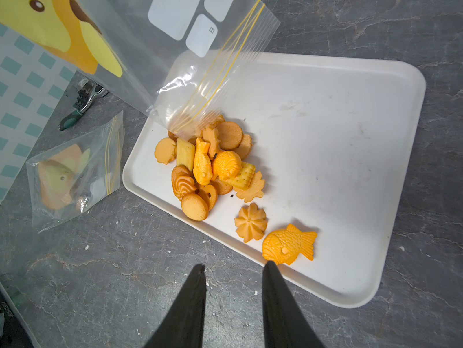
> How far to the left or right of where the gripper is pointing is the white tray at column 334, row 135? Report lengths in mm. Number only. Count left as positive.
-131
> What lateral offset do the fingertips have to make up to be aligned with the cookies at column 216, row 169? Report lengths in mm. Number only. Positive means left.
22
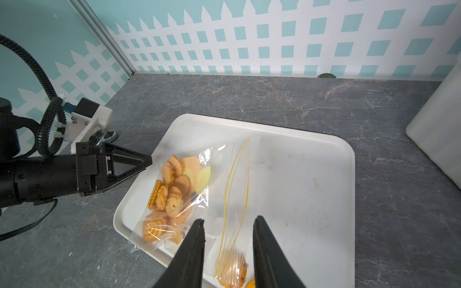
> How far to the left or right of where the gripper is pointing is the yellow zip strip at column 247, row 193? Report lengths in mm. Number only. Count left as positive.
-35
